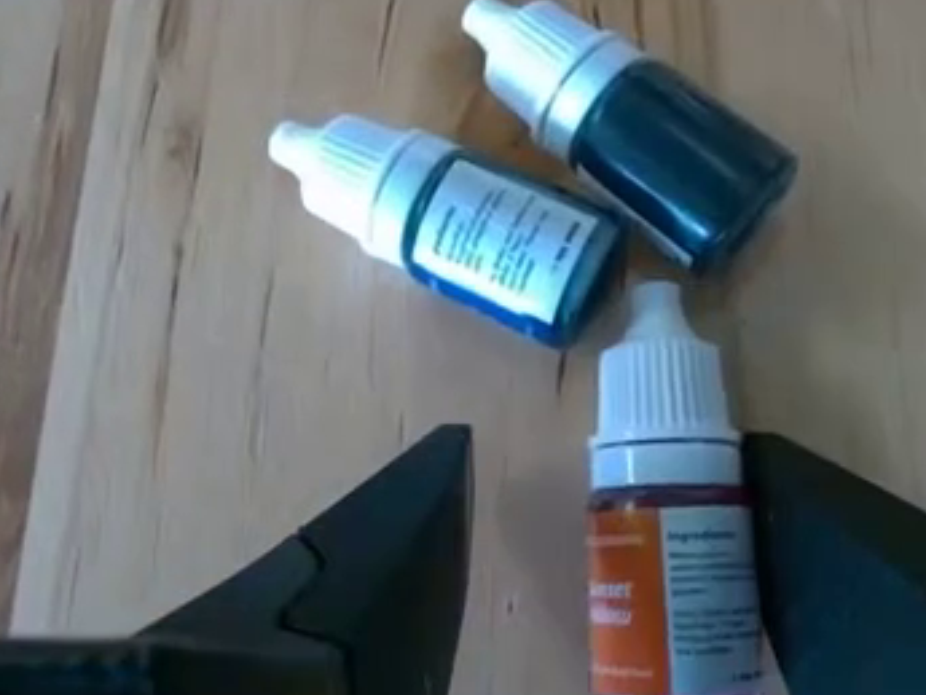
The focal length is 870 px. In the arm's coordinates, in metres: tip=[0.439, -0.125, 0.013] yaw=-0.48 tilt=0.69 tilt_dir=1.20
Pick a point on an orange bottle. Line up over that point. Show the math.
Orange bottle: pixel (672, 564)
Spot straight below the gripper: (625, 475)
Offset right in the image ~ 0.005 m
Offset up in the image ~ -0.012 m
Image right, in the arm's axes = (cos(yaw), sin(yaw)) = (cos(-0.48), sin(-0.48)) = (0.887, -0.462)
Image up, in the arm's axes = (-sin(yaw), cos(yaw)) = (0.462, 0.887)
Move = offset right * image right + offset up * image up = 0.005 * (0.887, -0.462) + (-0.012) * (0.462, 0.887) = (-0.001, -0.013) m
Target = tip + move = (0.439, -0.125) + (-0.001, -0.013) = (0.438, -0.138) m
Length of the move = sqrt((-0.001)**2 + (-0.013)**2) = 0.013 m
Already lined up (within 0.02 m)? 0.013 < 0.02, so yes
